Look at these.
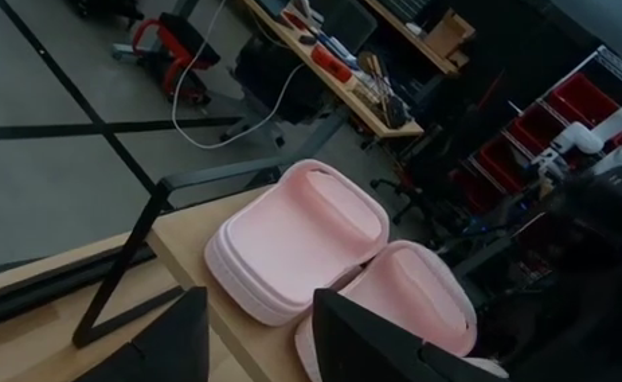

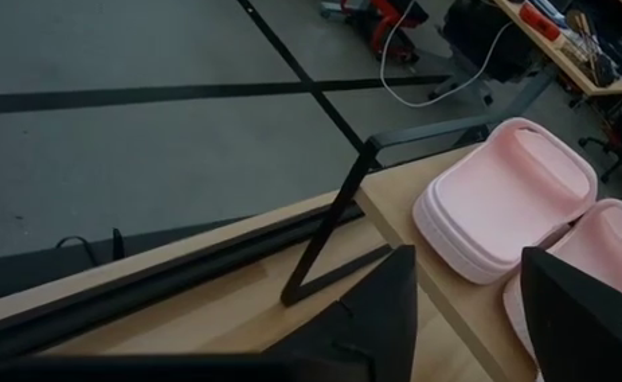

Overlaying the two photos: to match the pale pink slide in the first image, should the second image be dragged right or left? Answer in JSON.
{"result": "left"}
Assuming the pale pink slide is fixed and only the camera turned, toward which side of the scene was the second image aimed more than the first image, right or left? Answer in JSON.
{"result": "left"}
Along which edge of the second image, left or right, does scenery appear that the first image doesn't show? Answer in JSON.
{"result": "left"}
